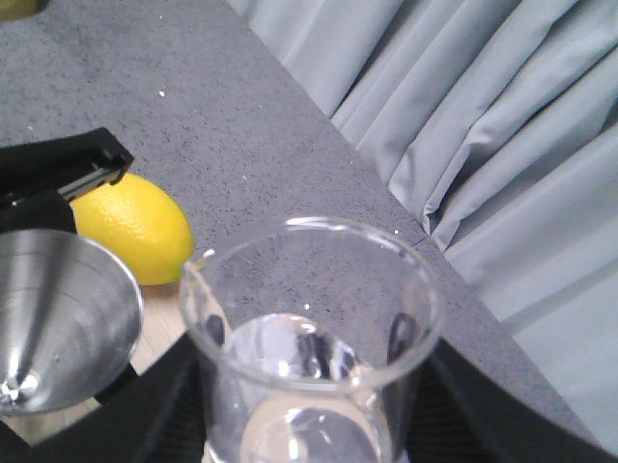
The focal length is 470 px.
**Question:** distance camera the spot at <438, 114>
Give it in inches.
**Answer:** Around 21.3 inches

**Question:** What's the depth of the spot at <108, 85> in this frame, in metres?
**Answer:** Around 0.457 metres

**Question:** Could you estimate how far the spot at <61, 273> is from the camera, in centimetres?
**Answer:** Around 12.9 centimetres

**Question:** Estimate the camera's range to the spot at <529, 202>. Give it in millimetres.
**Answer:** Around 495 millimetres

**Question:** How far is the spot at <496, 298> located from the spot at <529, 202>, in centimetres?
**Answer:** Around 13.8 centimetres

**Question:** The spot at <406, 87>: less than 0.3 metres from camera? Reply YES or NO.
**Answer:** NO

